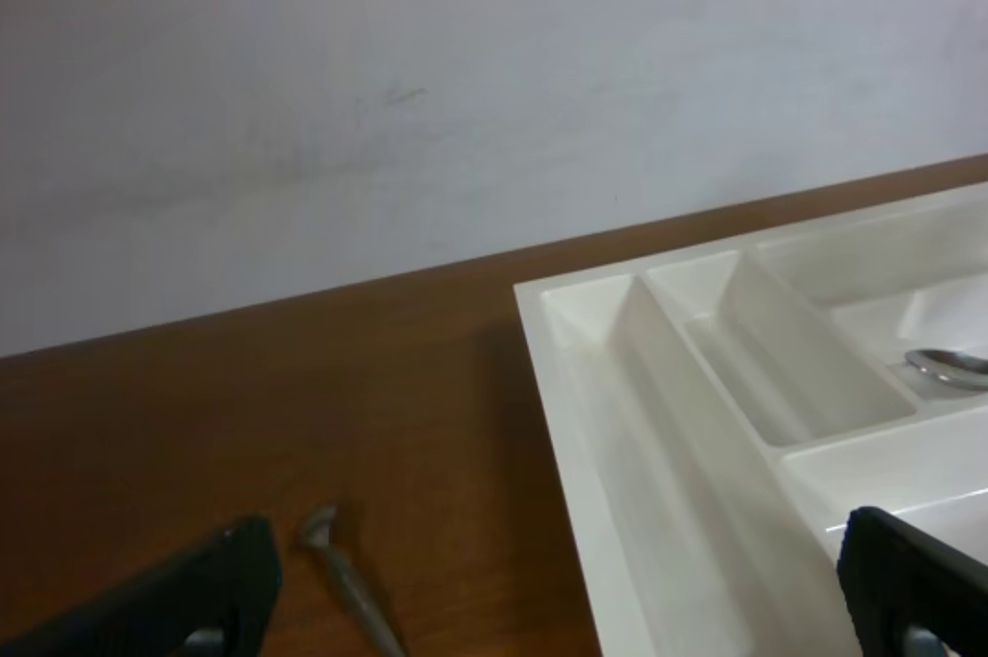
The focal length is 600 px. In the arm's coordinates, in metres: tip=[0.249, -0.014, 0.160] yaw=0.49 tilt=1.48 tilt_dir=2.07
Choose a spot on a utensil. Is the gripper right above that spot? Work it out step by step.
Utensil: at (355, 593)
Going straight down, the gripper lands: below the picture
Gap right in the picture ≈ -0.125 m
Gap up in the picture ≈ 0.116 m
Picture right, in the arm's axes = (cos(yaw), sin(yaw)) = (cos(0.49), sin(0.49)) = (0.882, 0.471)
Picture up, in the arm's axes = (-sin(yaw), cos(yaw)) = (-0.471, 0.882)
Move = gap right · picture right + gap up · picture up = -0.125 · (0.882, 0.471) + 0.116 · (-0.471, 0.882) = (-0.165, 0.043) m
New position = tip + move = (0.249, -0.014) + (-0.165, 0.043) = (0.084, 0.029) m
Length of the move = √((-0.165)² + 0.043²) = 0.171 m
Lined up (within 0.02 m)? 0.171 ≥ 0.02, so no
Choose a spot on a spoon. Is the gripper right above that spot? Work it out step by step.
Spoon: at (968, 373)
Going straight down, the gripper lands: below the picture
Gap right in the picture ≈ 0.223 m
Gap up in the picture ≈ 0.227 m
Picture right, in the arm's axes = (cos(yaw), sin(yaw)) = (cos(0.49), sin(0.49)) = (0.882, 0.471)
Picture up, in the arm's axes = (-sin(yaw), cos(yaw)) = (-0.471, 0.882)
Move = gap right · picture right + gap up · picture up = 0.223 · (0.882, 0.471) + 0.227 · (-0.471, 0.882) = (0.090, 0.305) m
New position = tip + move = (0.249, -0.014) + (0.090, 0.305) = (0.339, 0.291) m
Length of the move = √(0.090² + 0.305²) = 0.318 m
Lined up (within 0.02 m)? 0.318 ≥ 0.02, so no
